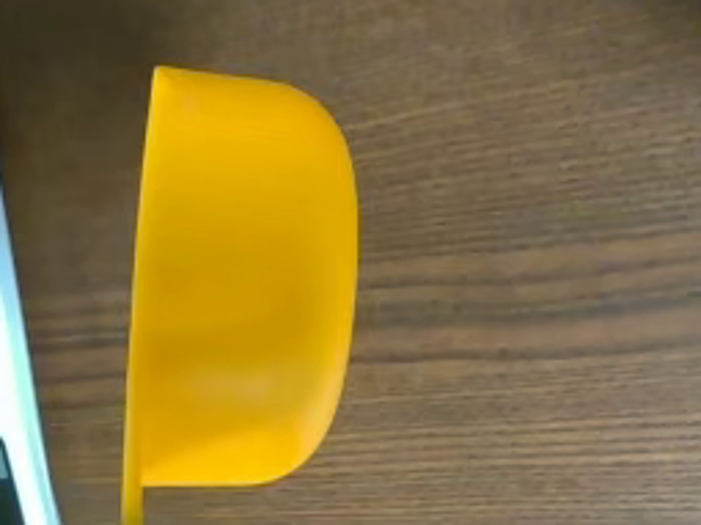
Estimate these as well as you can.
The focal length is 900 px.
Point <416, 518> — depth?
Answer:
Roughly 256 mm.
Compared to point <152, 289>, how much farther from the lens is point <633, 504>?
Answer:
Roughly 148 mm.
What's the camera depth reading for point <487, 26>?
Answer:
Roughly 247 mm.
How far off is point <97, 435> from whoever took this picture?
Answer:
Roughly 277 mm.
